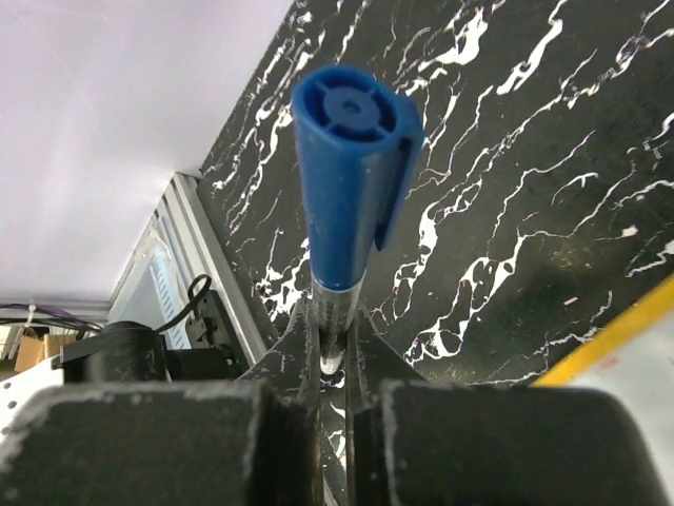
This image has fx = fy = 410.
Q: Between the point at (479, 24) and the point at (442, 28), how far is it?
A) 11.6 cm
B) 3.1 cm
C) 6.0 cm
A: B
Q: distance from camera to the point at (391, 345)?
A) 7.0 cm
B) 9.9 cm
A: B
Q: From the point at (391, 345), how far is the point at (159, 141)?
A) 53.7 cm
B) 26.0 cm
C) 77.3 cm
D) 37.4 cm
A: A
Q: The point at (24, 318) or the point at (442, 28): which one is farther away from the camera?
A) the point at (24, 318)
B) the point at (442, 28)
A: A
